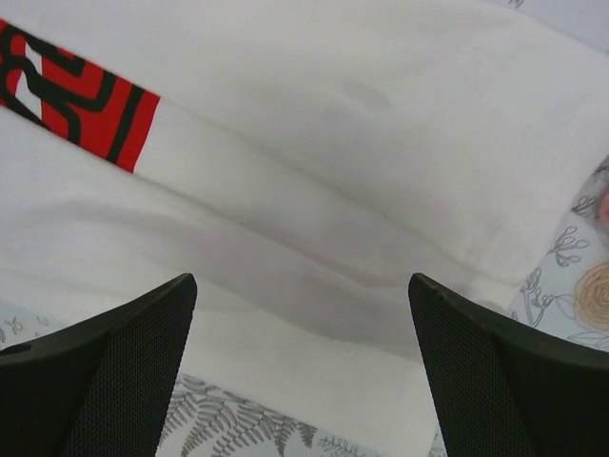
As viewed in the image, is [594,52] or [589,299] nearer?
[594,52]

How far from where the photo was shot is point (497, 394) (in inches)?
3.14

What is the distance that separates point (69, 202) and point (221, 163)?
9.5 centimetres

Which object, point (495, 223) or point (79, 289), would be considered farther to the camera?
point (79, 289)

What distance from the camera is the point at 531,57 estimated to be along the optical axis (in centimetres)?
18.1

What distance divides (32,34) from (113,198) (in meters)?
0.098

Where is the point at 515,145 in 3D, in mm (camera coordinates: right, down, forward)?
(107, -44, 188)

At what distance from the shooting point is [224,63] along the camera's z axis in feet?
0.641

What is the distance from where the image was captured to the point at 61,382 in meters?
0.068

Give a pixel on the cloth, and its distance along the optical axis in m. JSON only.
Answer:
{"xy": [324, 219], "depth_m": 0.205}

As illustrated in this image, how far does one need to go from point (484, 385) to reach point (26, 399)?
0.296 ft

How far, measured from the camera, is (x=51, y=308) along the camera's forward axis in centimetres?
23.2

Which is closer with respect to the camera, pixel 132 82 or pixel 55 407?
pixel 55 407

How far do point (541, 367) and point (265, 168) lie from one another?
0.535 ft

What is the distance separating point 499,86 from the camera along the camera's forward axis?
184mm

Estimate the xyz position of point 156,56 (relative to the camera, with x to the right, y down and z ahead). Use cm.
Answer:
(-7.9, -9.4, 19.8)

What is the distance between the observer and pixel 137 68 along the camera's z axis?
20.0cm

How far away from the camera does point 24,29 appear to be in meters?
0.203
